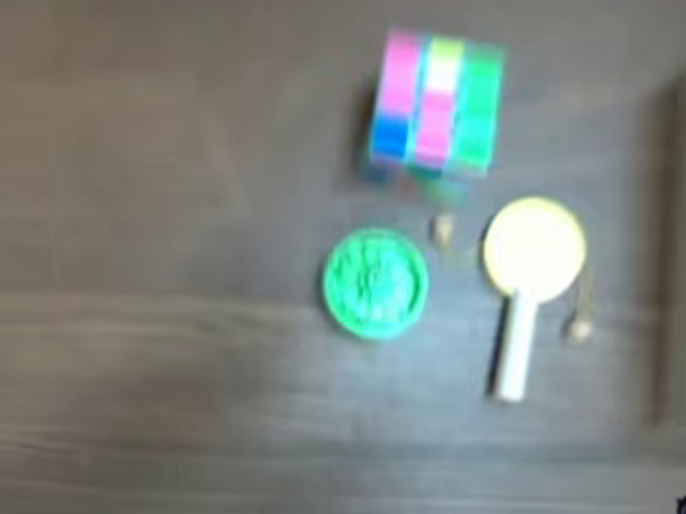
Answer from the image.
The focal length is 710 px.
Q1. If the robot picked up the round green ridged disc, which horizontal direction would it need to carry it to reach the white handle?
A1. right

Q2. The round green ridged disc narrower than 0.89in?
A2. nope

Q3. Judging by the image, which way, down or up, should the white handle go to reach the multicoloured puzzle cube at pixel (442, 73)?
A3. up

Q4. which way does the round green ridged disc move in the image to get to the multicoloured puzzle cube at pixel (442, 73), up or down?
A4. up

